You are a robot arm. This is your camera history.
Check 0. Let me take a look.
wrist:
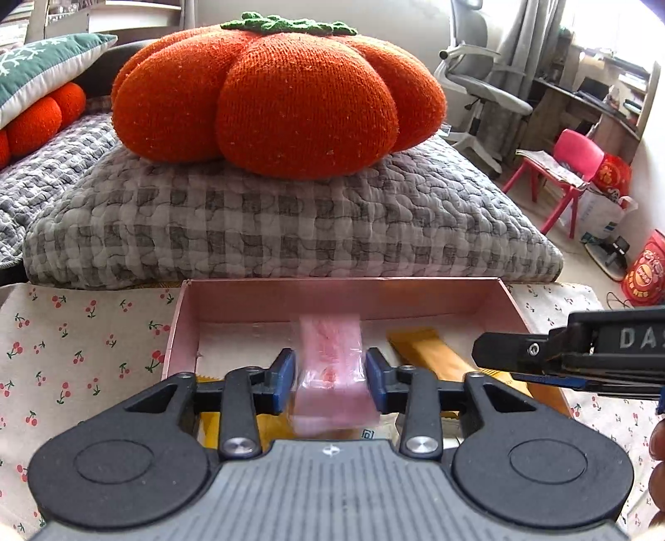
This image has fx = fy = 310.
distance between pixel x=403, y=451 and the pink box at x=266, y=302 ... 16.2 cm
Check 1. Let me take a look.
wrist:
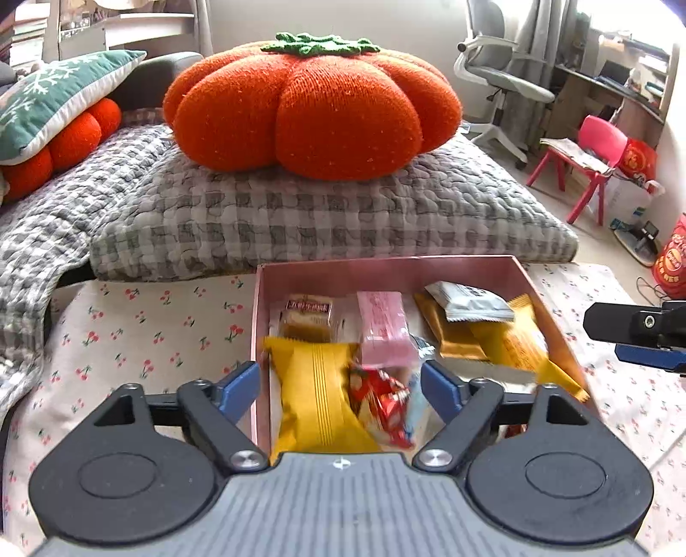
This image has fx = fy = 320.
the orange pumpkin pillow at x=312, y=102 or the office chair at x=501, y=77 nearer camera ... The orange pumpkin pillow
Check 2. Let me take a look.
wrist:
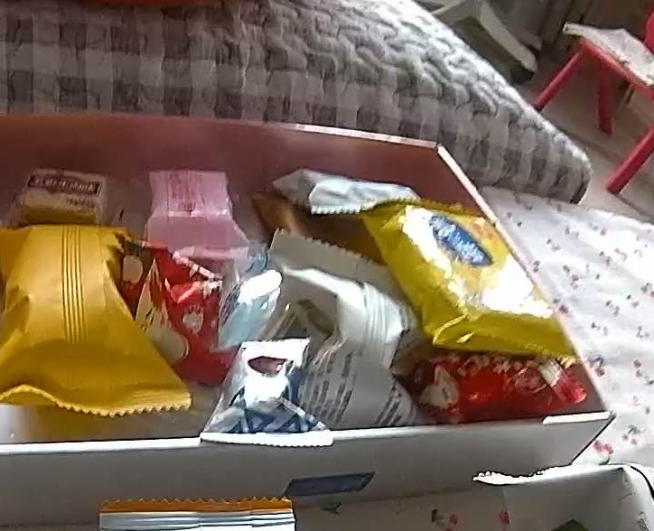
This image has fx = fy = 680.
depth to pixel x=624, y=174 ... 140.5 cm
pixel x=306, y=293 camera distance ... 24.5 cm
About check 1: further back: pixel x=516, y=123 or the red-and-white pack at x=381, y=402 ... Pixel x=516, y=123
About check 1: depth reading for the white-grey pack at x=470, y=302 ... 23.9 cm
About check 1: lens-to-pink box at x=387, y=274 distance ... 28.1 cm
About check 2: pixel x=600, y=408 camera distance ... 26.0 cm
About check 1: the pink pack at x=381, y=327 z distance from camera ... 22.3 cm
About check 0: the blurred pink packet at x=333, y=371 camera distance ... 16.3 cm
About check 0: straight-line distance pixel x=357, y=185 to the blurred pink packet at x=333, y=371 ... 17.2 cm
